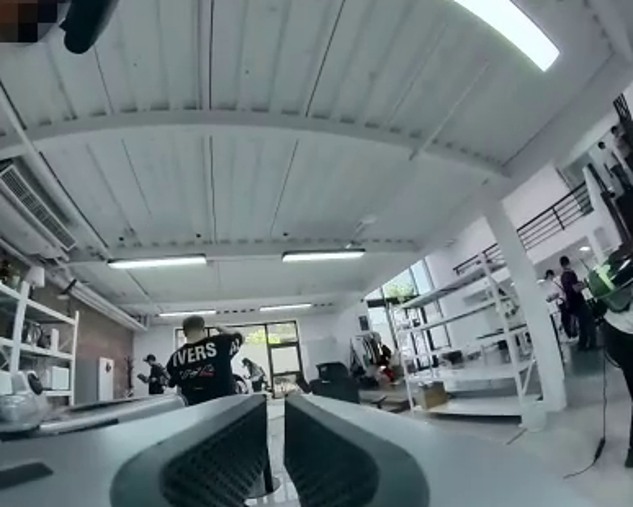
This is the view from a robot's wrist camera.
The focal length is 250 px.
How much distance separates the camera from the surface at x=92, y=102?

Estimated at 115 centimeters.

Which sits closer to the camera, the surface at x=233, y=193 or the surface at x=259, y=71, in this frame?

The surface at x=259, y=71 is closer.

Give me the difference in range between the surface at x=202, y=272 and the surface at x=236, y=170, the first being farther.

It's 149 centimeters farther away.

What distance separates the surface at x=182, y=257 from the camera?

Estimated at 251 centimeters.

